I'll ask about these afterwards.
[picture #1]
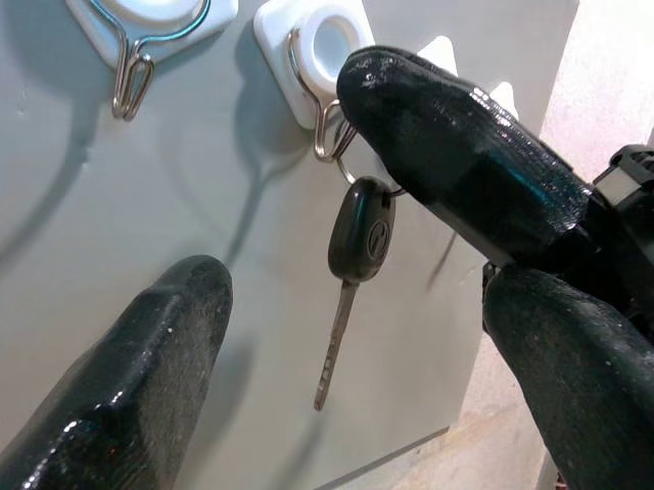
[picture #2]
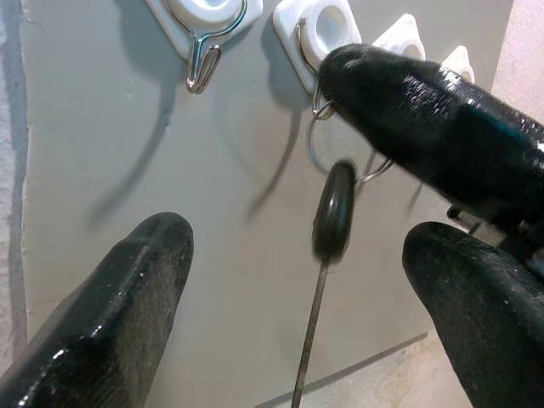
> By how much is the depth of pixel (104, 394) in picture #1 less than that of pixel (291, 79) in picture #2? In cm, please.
11.2 centimetres
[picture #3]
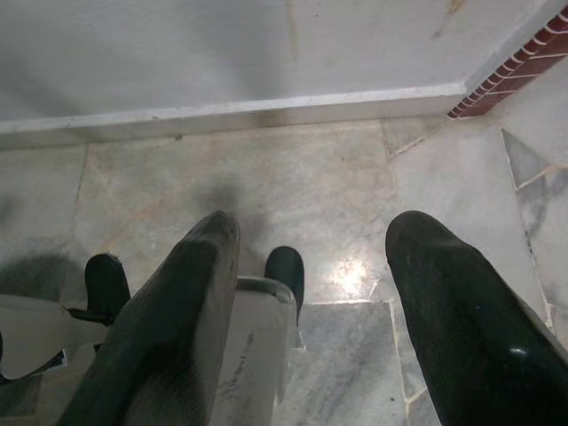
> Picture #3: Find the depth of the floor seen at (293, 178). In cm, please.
around 65.1 centimetres
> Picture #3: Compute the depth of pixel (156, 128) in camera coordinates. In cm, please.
around 60.4 centimetres
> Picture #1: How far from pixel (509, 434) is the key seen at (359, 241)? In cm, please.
around 38.1 centimetres
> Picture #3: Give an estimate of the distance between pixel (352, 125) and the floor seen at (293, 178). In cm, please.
around 14.5 centimetres
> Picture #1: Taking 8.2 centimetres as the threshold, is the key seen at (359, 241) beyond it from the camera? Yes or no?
yes
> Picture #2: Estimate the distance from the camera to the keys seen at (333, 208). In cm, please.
around 11.2 centimetres
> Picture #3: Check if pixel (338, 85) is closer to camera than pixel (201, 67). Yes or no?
no
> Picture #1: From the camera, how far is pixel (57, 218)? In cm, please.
around 11.3 centimetres
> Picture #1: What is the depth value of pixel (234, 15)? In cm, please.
around 12.5 centimetres
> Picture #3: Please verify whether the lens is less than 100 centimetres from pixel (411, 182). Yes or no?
yes
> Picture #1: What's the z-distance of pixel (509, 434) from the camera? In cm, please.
around 41.0 centimetres
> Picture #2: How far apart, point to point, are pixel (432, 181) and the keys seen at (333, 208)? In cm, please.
around 3.2 centimetres
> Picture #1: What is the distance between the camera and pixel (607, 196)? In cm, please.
around 11.0 centimetres
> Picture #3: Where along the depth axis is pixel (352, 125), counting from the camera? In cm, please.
around 65.4 centimetres
